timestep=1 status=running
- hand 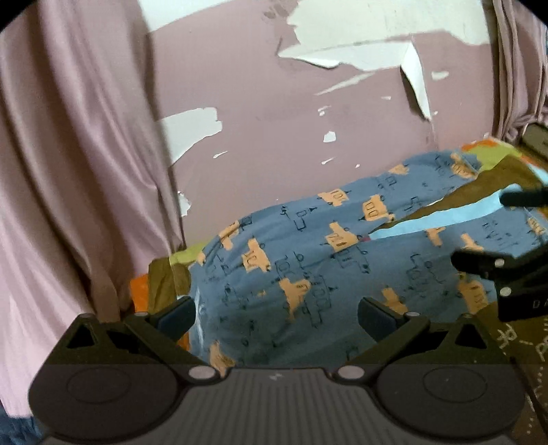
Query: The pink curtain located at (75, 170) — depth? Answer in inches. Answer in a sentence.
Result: The distance between the camera and the pink curtain located at (75, 170) comes out to 13.1 inches.
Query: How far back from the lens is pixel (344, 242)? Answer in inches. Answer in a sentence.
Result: From the lens, pixel (344, 242) is about 14.6 inches away.
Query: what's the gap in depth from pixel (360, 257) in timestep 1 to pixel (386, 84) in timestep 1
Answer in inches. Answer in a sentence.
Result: Taking pixel (360, 257) in timestep 1 as the reference, pixel (386, 84) in timestep 1 is farther away by 2.5 inches.
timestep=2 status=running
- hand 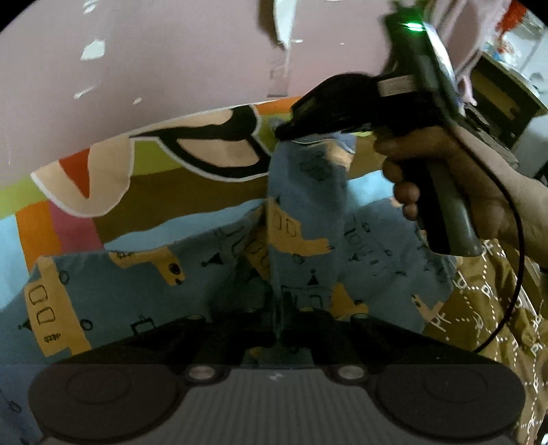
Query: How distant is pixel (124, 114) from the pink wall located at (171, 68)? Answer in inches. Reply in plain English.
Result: Straight-line distance, the pink wall located at (171, 68) to pixel (124, 114): 3.2 inches.
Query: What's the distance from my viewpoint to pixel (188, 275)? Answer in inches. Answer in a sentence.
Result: The depth of pixel (188, 275) is 6.3 inches.
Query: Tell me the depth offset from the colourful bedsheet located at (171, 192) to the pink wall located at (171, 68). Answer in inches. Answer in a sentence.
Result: The pink wall located at (171, 68) is farther from the camera than the colourful bedsheet located at (171, 192) by 1.5 inches.
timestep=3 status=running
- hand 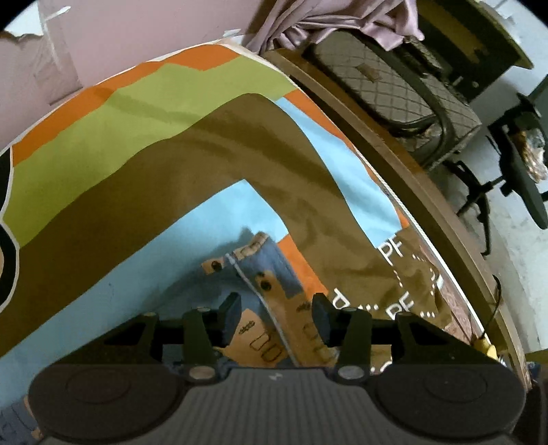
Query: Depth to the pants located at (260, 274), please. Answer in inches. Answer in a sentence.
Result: Along the camera's viewing axis, the pants located at (260, 274) are 6.9 inches out.
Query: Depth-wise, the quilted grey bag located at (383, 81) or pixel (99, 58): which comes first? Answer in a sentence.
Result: For the quilted grey bag located at (383, 81) versus pixel (99, 58), closer to the camera is pixel (99, 58).
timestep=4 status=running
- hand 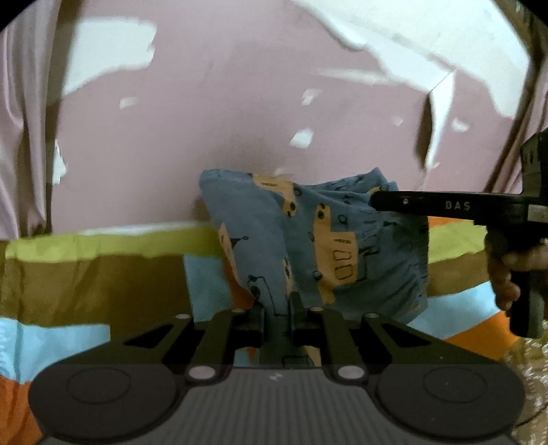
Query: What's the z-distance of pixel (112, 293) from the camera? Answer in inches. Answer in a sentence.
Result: Pixel (112, 293) has a depth from the camera of 7.2 inches.
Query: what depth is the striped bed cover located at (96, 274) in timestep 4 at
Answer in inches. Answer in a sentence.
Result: As far as I can tell, the striped bed cover located at (96, 274) in timestep 4 is 7.4 inches from the camera.
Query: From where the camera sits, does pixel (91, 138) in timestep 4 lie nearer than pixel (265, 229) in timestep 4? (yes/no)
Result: No.
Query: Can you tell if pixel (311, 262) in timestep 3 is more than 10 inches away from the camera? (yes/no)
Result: No.
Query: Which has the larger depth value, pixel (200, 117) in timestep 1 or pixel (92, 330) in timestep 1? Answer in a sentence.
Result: Comparing pixel (92, 330) in timestep 1 and pixel (200, 117) in timestep 1, the more distant object is pixel (200, 117) in timestep 1.
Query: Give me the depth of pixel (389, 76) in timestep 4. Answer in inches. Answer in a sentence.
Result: Relative to the camera, pixel (389, 76) in timestep 4 sits at a depth of 10.9 inches.
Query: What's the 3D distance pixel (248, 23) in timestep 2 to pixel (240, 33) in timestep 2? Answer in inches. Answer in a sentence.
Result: distance from pixel (248, 23) in timestep 2 to pixel (240, 33) in timestep 2 is roughly 0.7 inches
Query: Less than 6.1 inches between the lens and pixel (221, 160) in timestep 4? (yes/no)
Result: No.
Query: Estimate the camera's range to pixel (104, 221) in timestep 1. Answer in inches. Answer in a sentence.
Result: The depth at pixel (104, 221) in timestep 1 is 17.5 inches.
